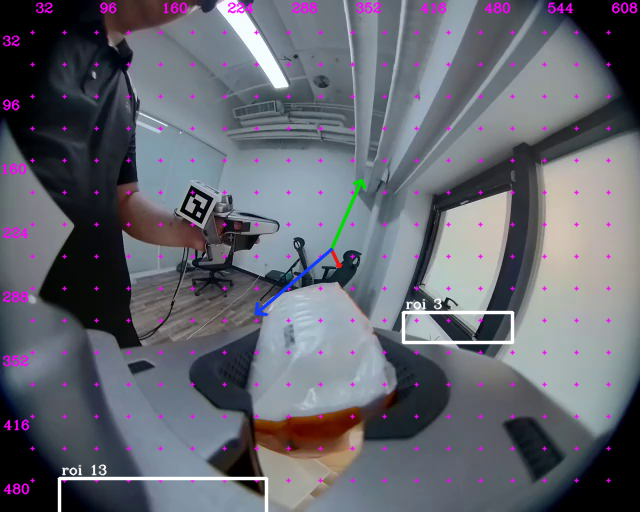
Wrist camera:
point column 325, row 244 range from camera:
2.54 metres.
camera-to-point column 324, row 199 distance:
2.46 metres.
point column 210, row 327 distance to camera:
1.33 metres.
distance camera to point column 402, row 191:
1.43 metres.
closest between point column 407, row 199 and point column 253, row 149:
Point column 407, row 199.
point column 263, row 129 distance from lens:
2.07 metres.
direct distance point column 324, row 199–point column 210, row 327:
2.41 metres.
